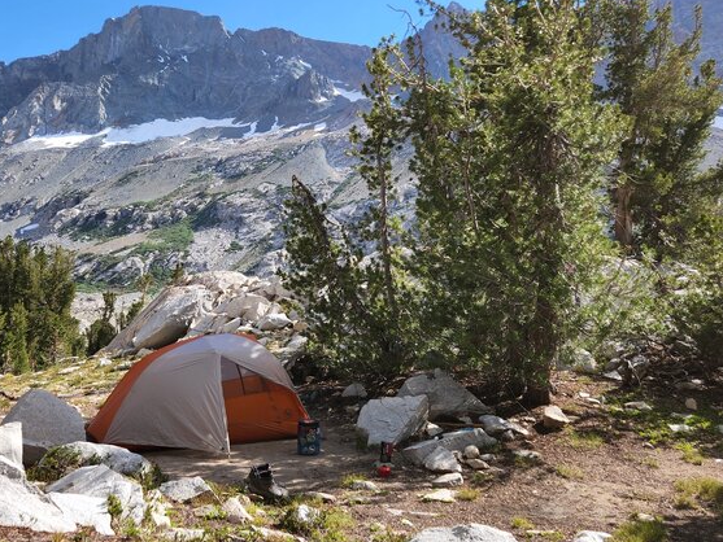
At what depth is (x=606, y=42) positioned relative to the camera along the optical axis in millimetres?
24936

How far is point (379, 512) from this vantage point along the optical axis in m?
8.43

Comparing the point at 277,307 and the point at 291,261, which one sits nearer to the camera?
the point at 291,261

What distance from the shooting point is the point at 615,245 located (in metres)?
13.2

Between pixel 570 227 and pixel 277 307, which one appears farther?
pixel 277 307

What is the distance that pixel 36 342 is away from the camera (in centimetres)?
4276

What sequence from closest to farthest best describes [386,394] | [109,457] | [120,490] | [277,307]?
[120,490], [109,457], [386,394], [277,307]

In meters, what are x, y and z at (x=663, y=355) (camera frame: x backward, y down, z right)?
(-16.79, 2.38, 8.41)

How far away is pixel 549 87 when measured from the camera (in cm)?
1197

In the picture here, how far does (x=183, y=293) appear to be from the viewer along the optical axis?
1211 inches

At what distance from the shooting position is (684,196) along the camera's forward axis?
1015 inches

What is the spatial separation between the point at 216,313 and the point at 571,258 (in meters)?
20.2

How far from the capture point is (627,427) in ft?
41.5

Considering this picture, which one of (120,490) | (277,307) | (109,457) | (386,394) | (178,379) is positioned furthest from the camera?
(277,307)

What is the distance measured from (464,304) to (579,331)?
2.37 metres

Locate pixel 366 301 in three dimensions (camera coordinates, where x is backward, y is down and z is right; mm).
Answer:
(-15495, 829, 108)

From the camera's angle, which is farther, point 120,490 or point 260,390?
point 260,390

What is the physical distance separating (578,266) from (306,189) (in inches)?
279

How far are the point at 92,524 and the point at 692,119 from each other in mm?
27626

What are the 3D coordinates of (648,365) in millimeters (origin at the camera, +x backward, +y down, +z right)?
(-16409, 2578, 7807)

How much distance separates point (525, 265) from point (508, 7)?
20.2 ft

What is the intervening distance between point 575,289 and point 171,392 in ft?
28.5

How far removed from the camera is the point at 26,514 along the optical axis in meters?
5.81
